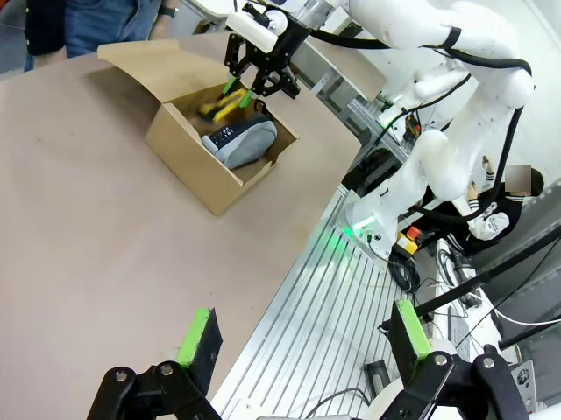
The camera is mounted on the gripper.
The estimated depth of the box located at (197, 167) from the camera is 47.8 centimetres.
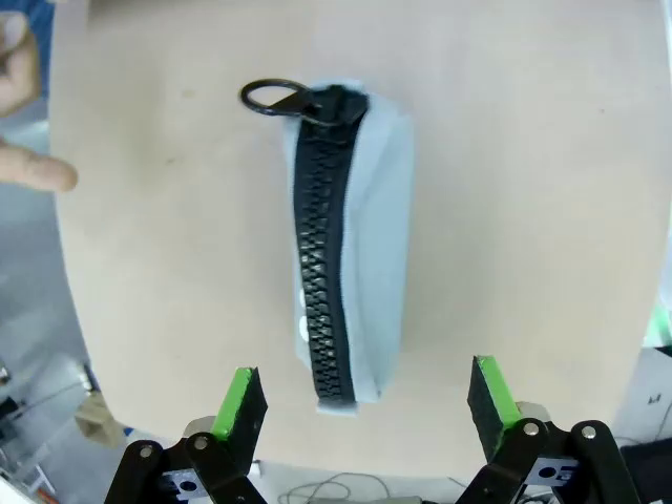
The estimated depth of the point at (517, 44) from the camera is 22.7 centimetres.
